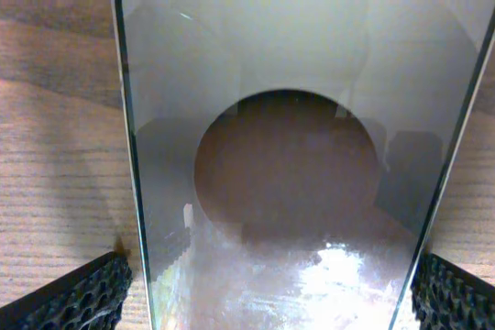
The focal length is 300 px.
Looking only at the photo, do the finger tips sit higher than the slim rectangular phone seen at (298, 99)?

No.

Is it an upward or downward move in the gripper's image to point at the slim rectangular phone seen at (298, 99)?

Up.

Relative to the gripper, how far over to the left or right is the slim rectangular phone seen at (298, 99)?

Right: 7 millimetres.

